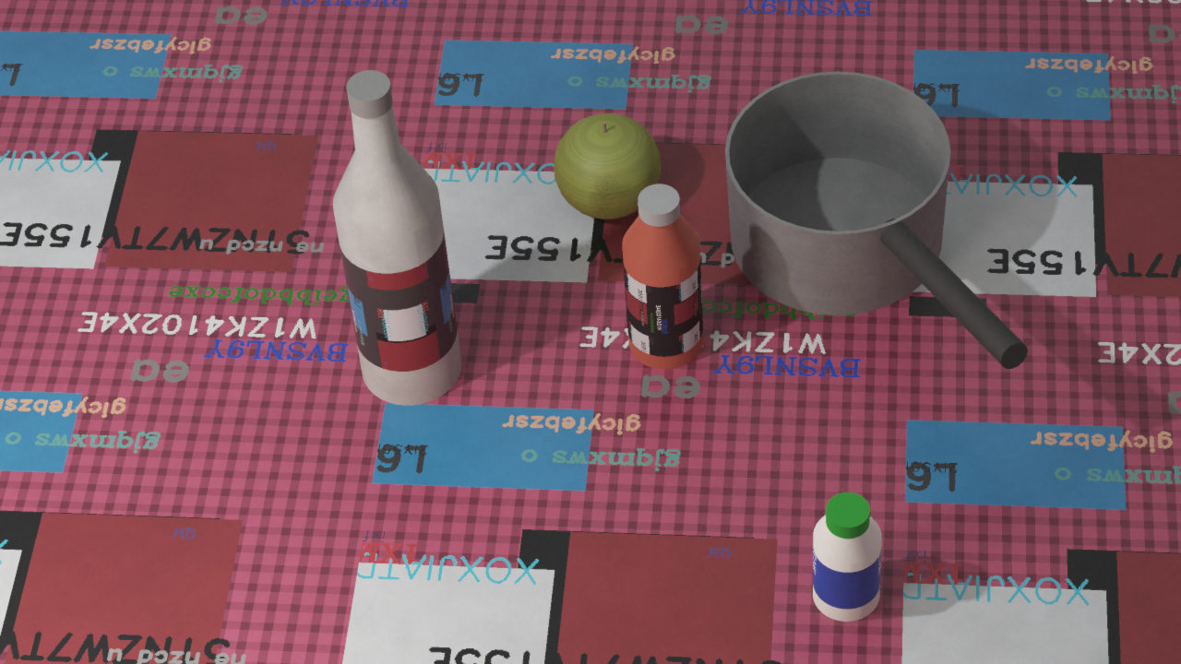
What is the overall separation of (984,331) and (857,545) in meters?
0.187

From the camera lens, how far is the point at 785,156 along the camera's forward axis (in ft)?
7.758

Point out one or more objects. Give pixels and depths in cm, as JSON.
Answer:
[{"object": "pot", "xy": [848, 182], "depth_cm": 236.0}]

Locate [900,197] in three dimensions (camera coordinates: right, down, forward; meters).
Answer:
(0.243, -0.106, 2.346)

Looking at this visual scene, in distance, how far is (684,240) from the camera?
216.6 cm

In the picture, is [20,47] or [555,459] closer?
[555,459]

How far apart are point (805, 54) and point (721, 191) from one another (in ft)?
0.548

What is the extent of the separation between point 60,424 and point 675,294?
0.476m

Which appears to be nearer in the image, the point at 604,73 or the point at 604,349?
the point at 604,349

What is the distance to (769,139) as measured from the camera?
2.340 m

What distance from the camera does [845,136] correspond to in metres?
2.359

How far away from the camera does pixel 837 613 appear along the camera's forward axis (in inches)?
82.25

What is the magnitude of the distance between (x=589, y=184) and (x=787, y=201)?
16.4 cm

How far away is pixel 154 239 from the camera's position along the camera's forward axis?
2.366m

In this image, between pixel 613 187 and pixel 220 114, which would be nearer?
pixel 613 187

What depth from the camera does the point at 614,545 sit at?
2.148 metres

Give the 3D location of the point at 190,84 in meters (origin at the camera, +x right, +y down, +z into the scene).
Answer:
(-0.332, -0.206, 2.477)

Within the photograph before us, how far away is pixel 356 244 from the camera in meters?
2.114
